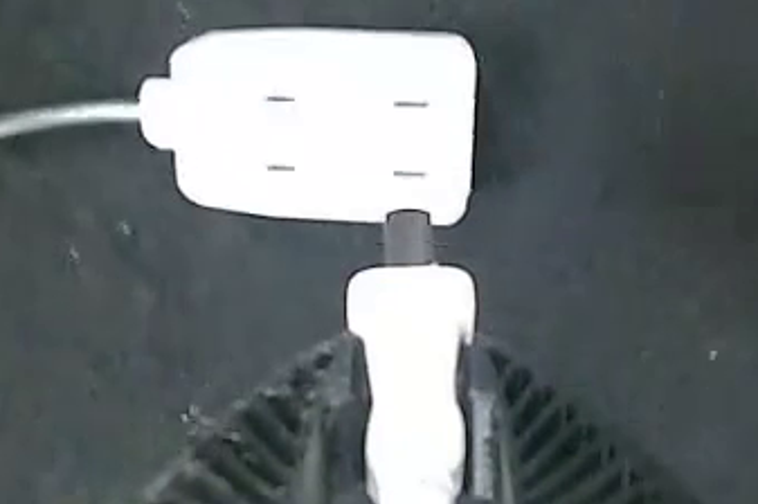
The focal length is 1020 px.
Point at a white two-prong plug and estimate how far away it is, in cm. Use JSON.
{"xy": [412, 457], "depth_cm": 12.0}
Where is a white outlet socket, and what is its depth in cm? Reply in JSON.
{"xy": [327, 120], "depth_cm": 17.0}
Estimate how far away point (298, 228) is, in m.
0.19
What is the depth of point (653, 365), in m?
0.20
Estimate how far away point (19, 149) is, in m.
0.19
